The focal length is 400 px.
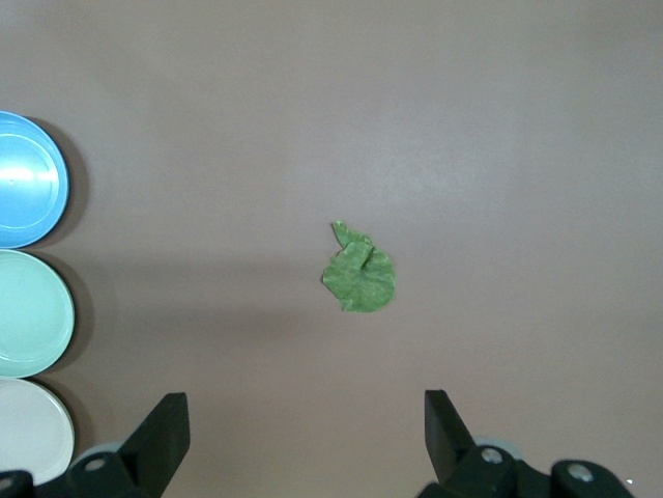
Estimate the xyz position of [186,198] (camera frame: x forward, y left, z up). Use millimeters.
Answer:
(599, 220, 78)

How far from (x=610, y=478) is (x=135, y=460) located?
0.123 metres

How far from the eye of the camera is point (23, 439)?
2.068ft

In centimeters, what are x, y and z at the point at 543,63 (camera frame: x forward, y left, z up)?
(57.2, -30.1, 26.9)

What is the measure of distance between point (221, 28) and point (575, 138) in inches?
21.24

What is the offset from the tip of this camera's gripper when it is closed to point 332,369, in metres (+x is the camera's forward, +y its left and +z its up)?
(0.457, -0.008, -0.125)

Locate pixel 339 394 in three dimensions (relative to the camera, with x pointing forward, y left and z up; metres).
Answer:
(0.624, -0.008, -0.225)

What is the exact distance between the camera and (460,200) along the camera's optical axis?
0.593m

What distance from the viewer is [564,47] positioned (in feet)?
1.868

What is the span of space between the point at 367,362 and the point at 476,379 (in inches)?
6.73

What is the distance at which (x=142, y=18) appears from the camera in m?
0.575

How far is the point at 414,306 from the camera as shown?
610mm

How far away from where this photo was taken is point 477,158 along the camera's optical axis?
0.587 metres

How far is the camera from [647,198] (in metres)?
0.588

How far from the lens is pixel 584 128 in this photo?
58.0 cm

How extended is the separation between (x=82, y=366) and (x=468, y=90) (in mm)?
723

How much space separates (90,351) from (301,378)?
0.334m

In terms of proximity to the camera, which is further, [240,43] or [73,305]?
[73,305]

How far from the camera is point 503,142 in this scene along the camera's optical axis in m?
0.584

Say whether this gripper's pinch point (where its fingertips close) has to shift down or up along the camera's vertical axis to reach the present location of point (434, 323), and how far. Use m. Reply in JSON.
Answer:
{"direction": "down", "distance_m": 0.051}

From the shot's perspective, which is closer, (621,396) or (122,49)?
(122,49)

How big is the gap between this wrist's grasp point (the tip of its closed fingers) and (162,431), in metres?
0.058

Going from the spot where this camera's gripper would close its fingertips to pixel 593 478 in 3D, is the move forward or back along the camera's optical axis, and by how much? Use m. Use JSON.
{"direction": "back", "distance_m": 0.072}

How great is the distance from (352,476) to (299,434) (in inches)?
4.32
